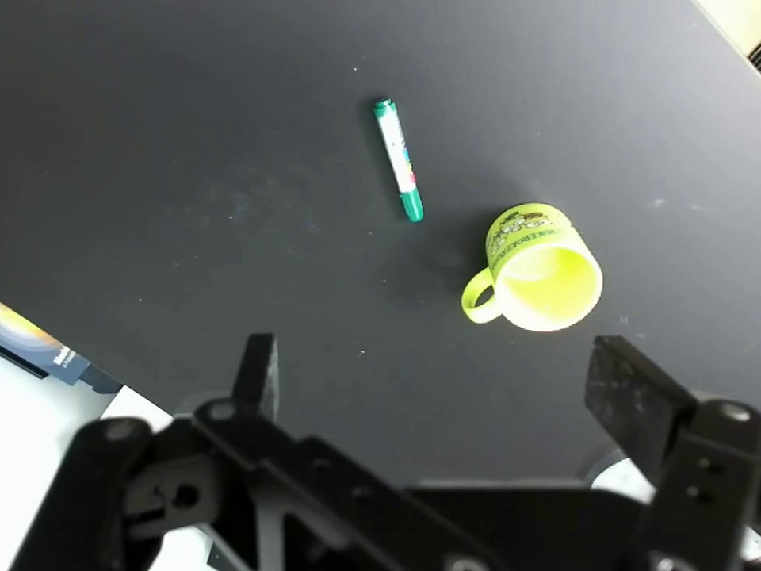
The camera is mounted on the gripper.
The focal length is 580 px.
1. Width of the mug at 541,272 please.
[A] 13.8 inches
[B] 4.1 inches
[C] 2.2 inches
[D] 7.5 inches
[B] 4.1 inches
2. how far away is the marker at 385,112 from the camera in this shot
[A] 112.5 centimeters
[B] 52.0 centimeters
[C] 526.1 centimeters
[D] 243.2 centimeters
[B] 52.0 centimeters
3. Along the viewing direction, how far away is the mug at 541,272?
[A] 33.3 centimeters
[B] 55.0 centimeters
[B] 55.0 centimeters
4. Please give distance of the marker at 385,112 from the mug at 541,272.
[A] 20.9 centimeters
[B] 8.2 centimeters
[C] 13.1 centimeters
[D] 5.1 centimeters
[A] 20.9 centimeters
